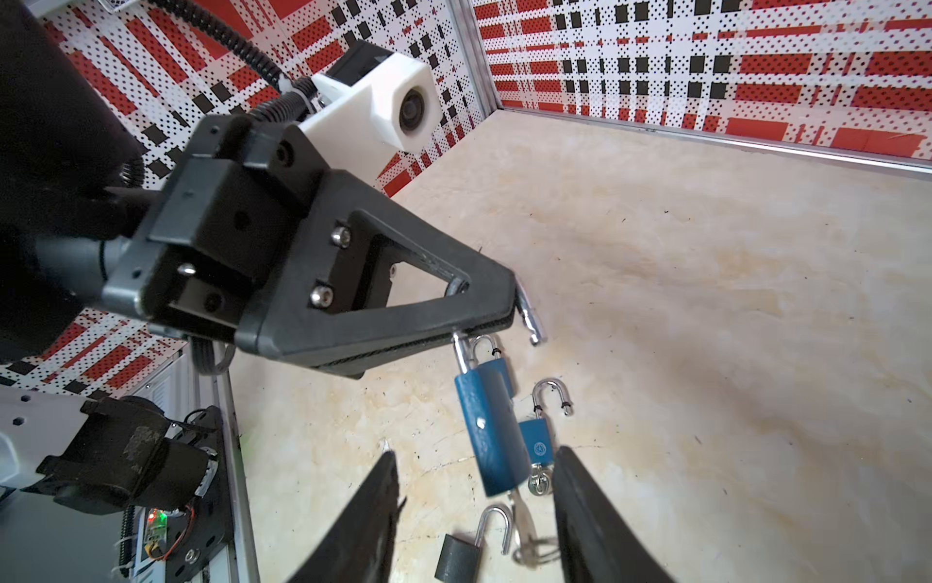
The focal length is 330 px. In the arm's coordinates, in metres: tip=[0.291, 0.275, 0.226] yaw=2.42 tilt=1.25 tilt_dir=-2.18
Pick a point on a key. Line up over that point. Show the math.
Key: pixel (524, 530)
Going straight down, the gripper lands at: (468, 471)
Offset right in the image ≈ -0.026 m (as if seen from straight overhead; perspective puts the point's pixel right of the landing spot)
Offset up in the image ≈ 0.019 m (as if seen from straight overhead; perspective puts the point's pixel below the landing spot)
Image right, in the arm's axes = (cos(yaw), sin(yaw)) = (cos(2.42), sin(2.42)) = (-0.751, 0.661)
Image up, in the arm's axes = (-sin(yaw), cos(yaw)) = (-0.661, -0.751)
Move = offset right × image right + offset up × image up = -0.026 × (-0.751, 0.661) + 0.019 × (-0.661, -0.751) = (0.007, -0.031) m
New position = tip + move = (0.291, 0.275) + (0.007, -0.031) = (0.298, 0.244) m
Distance to move = √(0.007² + (-0.031)²) = 0.032 m
Lined up to begin with (within 0.02 m)? 0.032 ≥ 0.02, so no
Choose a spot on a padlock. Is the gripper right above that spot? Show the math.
Padlock: pixel (491, 434)
Going straight down, the gripper lands at: (468, 471)
Offset right in the image ≈ 0.010 m
Offset up in the image ≈ 0.007 m
Image right, in the arm's axes = (cos(yaw), sin(yaw)) = (cos(2.42), sin(2.42)) = (-0.751, 0.661)
Image up, in the arm's axes = (-sin(yaw), cos(yaw)) = (-0.661, -0.751)
Move = offset right × image right + offset up × image up = 0.010 × (-0.751, 0.661) + 0.007 × (-0.661, -0.751) = (-0.012, 0.001) m
New position = tip + move = (0.291, 0.275) + (-0.012, 0.001) = (0.279, 0.276) m
Distance to move = √((-0.012)² + 0.001²) = 0.012 m
Lined up (within 0.02 m)? 0.012 < 0.02, so yes
